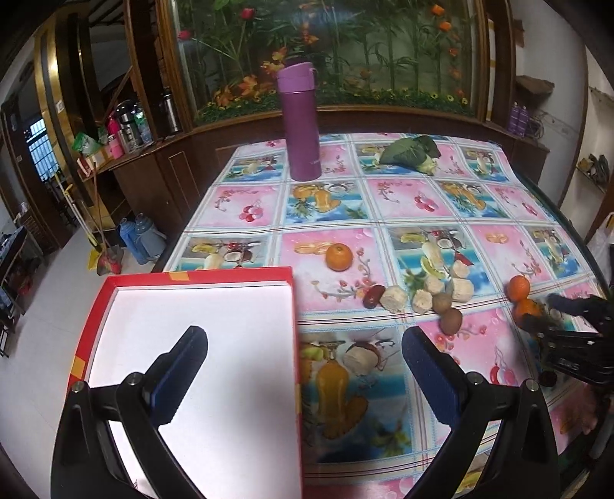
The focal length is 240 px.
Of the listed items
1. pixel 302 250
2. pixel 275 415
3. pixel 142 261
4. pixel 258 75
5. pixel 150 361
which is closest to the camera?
pixel 275 415

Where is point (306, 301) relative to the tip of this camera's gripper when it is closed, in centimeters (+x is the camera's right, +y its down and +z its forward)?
(0.2, 1.0, 12.0)

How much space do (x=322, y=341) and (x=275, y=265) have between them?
0.386ft

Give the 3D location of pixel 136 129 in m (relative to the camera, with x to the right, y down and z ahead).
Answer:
(-1.164, -0.902, 1.140)

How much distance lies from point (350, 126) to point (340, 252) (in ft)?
3.73

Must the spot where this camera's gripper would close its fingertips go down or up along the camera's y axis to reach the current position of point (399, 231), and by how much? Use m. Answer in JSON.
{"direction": "up", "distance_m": 0.074}

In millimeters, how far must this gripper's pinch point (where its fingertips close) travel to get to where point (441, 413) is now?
88

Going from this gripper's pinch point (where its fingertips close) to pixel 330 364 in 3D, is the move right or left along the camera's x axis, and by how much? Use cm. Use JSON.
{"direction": "right", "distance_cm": 2.4}

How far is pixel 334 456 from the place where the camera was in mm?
138

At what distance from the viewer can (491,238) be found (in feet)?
0.92

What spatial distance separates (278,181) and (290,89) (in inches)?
7.28

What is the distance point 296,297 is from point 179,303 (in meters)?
0.14

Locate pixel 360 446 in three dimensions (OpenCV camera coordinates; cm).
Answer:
(4.5, 14.9, 14.2)

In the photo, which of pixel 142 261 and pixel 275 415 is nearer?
pixel 275 415

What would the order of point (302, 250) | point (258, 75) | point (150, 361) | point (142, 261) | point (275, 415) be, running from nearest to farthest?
point (275, 415) → point (150, 361) → point (302, 250) → point (258, 75) → point (142, 261)

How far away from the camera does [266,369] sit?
0.638ft

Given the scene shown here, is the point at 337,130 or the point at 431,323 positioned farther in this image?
the point at 337,130

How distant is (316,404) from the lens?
0.569 feet

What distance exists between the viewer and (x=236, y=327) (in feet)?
0.74

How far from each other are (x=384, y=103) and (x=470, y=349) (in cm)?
132.9

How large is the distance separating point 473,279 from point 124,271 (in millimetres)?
2030

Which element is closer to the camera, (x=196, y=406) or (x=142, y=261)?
(x=196, y=406)

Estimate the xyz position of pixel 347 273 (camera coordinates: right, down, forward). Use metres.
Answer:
(0.049, 0.017, 0.271)

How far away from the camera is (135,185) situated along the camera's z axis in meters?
1.22

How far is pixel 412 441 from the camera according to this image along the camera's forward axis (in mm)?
136

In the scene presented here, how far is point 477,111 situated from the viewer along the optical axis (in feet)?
3.10

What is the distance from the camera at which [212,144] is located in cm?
121.7
